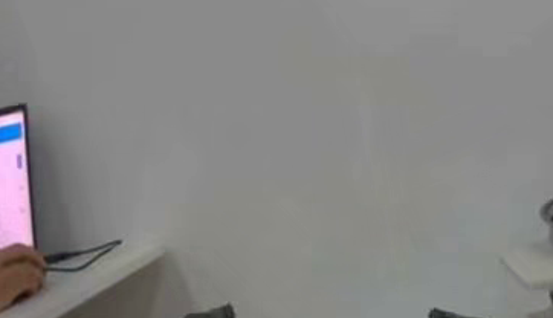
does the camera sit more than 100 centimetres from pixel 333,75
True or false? False
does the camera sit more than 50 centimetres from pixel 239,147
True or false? True
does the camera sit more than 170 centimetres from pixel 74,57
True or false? False
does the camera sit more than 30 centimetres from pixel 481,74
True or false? True
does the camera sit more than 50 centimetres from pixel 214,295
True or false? True
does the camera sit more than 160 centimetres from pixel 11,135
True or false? False
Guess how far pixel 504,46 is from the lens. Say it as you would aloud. Sixty-five centimetres
